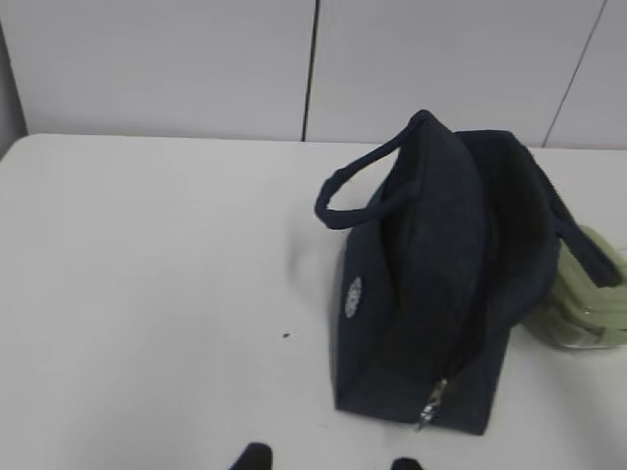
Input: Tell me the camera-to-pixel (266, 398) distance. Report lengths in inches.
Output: Maybe 14.7 inches.
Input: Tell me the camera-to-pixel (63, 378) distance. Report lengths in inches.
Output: Maybe 14.7 inches.
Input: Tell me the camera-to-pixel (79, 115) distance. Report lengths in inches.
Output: Maybe 23.6 inches.
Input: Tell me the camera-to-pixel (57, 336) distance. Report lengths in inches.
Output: Maybe 15.7 inches.
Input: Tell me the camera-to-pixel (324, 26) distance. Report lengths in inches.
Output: Maybe 21.7 inches.
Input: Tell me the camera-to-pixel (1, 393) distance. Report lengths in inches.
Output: Maybe 14.2 inches.
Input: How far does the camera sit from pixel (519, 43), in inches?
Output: 23.0 inches from the camera.
